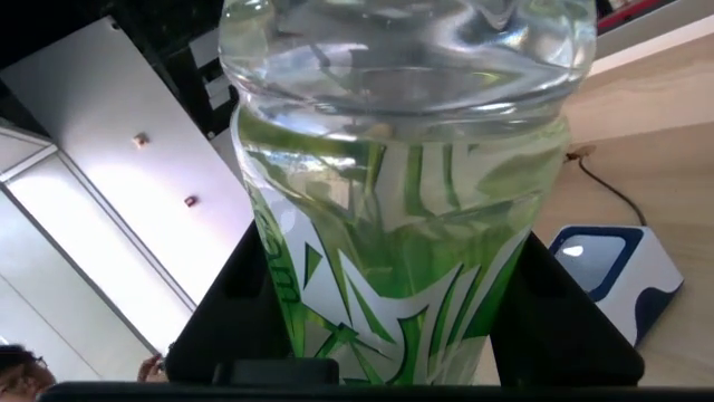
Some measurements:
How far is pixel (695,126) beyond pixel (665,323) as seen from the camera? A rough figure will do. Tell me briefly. By about 20 cm.
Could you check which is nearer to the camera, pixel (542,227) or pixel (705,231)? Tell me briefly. Pixel (705,231).
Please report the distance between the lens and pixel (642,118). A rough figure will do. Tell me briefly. Roughly 59 cm.
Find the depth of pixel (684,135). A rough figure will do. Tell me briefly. The camera is 52 cm from pixel (684,135).
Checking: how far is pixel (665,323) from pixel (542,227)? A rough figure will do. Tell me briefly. Close to 25 cm.
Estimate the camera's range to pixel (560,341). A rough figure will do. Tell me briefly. Its depth is about 7 cm.
